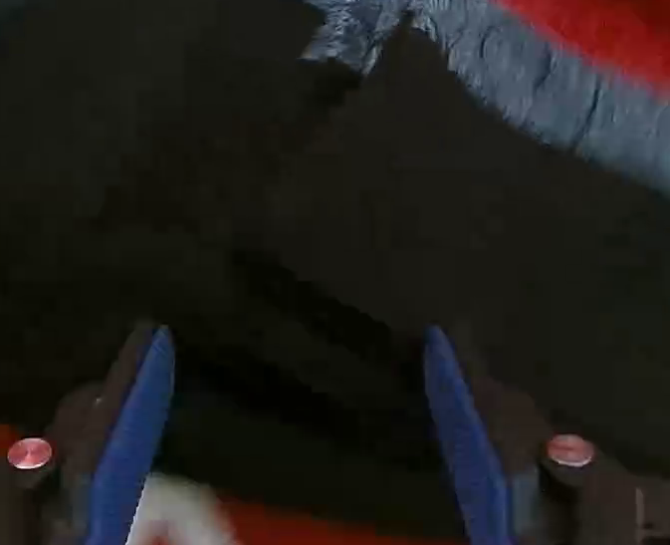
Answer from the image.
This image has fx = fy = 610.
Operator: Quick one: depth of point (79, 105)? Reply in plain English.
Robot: Seen from the camera, point (79, 105) lies at a depth of 0.206 m.
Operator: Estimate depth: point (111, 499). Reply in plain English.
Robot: The depth at point (111, 499) is 0.076 m.
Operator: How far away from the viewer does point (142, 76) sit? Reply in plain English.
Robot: From the viewpoint of this photo, point (142, 76) is 0.211 m away.
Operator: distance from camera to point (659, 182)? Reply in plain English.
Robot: Point (659, 182) is at a depth of 0.206 m.
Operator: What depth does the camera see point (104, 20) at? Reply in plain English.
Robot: Looking through the camera, point (104, 20) is about 0.223 m away.
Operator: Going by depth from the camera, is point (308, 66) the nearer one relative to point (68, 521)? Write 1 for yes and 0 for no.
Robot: 0
